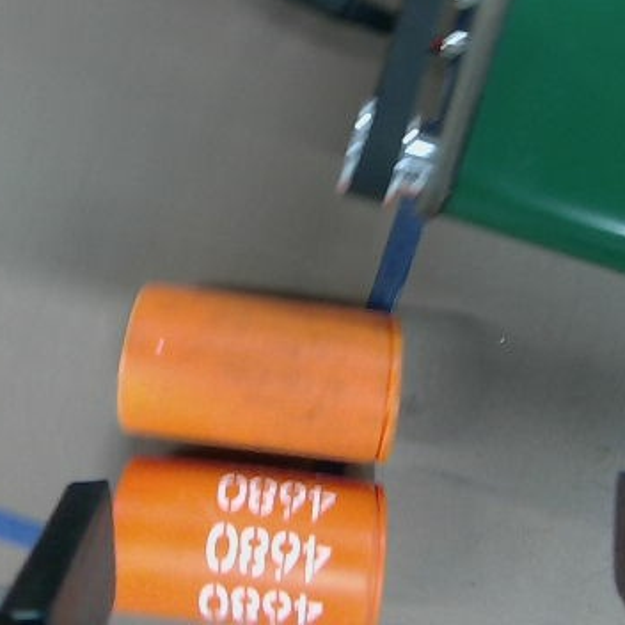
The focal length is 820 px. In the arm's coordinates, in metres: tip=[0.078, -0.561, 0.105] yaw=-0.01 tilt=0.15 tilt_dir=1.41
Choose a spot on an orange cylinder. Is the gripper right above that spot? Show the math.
Orange cylinder: pixel (297, 377)
Going straight down, the gripper lands at: (330, 405)
Offset right in the picture: about -0.010 m
Offset up in the picture: about 0.008 m
Picture right, in the arm's axes = (cos(yaw), sin(yaw)) = (cos(-0.01), sin(-0.01)) = (1.000, -0.010)
Picture up, in the arm's axes = (-sin(yaw), cos(yaw)) = (0.010, 1.000)
Move = offset right * picture right + offset up * picture up = -0.010 * (1.000, -0.010) + 0.008 * (0.010, 1.000) = (-0.010, 0.008) m
Goal = tip + move = (0.078, -0.561) + (-0.010, 0.008) = (0.068, -0.553) m
Distance to move = sqrt((-0.010)^2 + 0.008^2) = 0.013 m
Lined up (within 0.02 m)? 0.013 < 0.02, so yes
